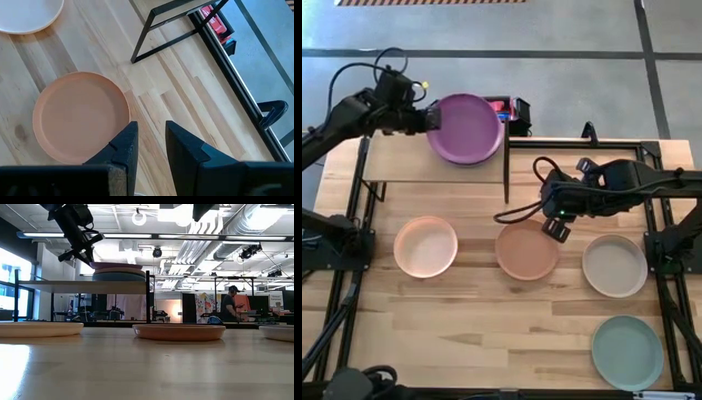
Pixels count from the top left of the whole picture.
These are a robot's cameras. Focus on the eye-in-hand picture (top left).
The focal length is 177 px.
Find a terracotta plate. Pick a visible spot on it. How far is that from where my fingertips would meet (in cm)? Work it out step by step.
Where the fingertips would meet: at (153, 128), depth ≈ 10.9 cm
Terracotta plate: at (81, 117), depth ≈ 36.7 cm
Ahead = object depth − fingertip depth = 36.7 − 10.9 = 25.8 cm
Right of the fingertips ≈ -12.5 cm
Down from the fingertips ≈ 2.2 cm
Straight-line distance = √(ahead² + right² + down²) = √(25.8² + (-12.5)² + 2.2²) = 28.8 cm
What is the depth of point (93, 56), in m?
0.395
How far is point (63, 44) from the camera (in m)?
0.386
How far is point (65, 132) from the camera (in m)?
0.355
